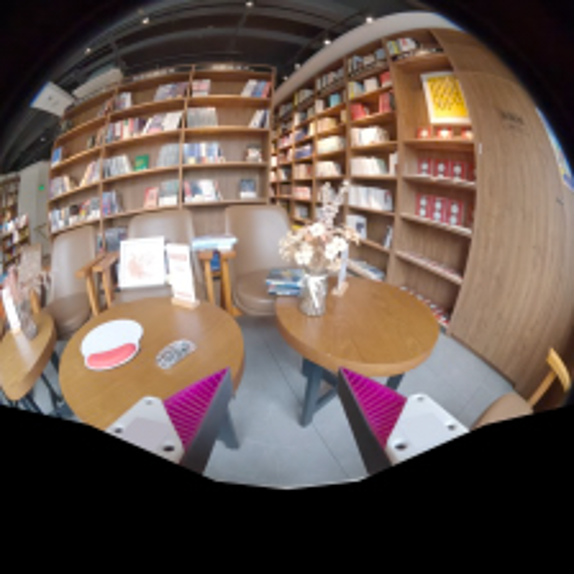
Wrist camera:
The actual distance between the round wooden table at (142, 380) and point (147, 147) is close to 2.41 m.
The range from the camera to point (270, 111) is 1.81 m.
The depth of the round wooden table at (142, 380) is 0.40 m.
